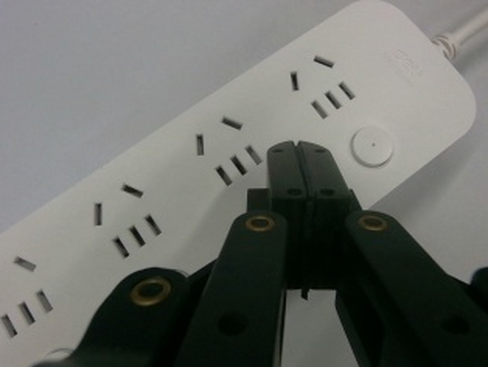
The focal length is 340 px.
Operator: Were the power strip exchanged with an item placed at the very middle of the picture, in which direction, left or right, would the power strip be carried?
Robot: Left
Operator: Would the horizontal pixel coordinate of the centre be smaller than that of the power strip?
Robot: Yes
